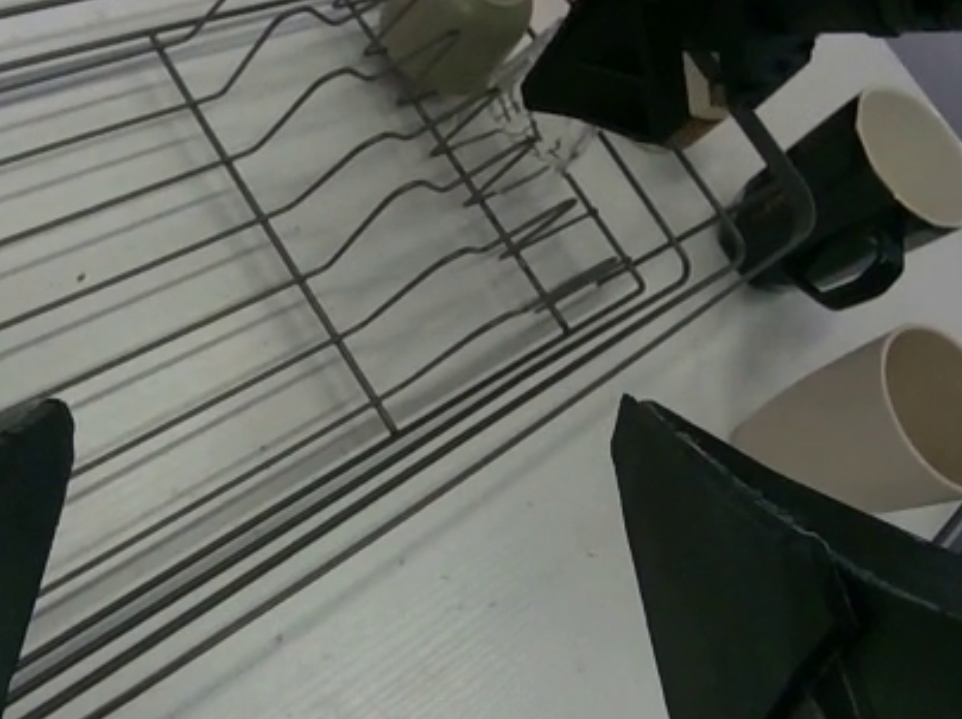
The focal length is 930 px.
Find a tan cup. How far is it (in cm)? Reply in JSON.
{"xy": [894, 425], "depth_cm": 38.4}
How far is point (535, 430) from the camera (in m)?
0.432
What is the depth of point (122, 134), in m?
0.405
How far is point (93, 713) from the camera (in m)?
0.312
